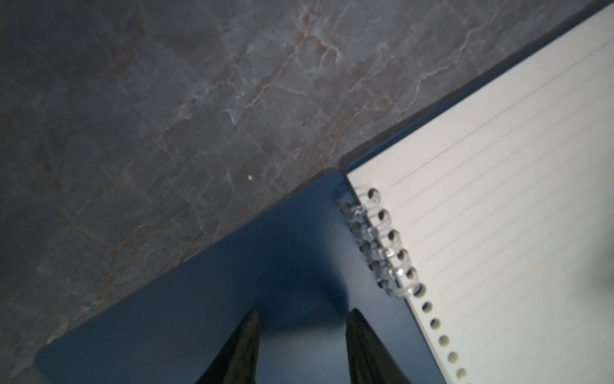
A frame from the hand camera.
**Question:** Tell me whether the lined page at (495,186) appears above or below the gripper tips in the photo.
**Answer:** above

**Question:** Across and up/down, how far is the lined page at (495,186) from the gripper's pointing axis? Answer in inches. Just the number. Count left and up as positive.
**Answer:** [-3.5, 1.8]

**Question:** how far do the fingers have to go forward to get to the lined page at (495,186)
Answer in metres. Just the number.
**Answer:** 0.029

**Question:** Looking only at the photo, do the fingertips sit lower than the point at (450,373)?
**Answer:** no

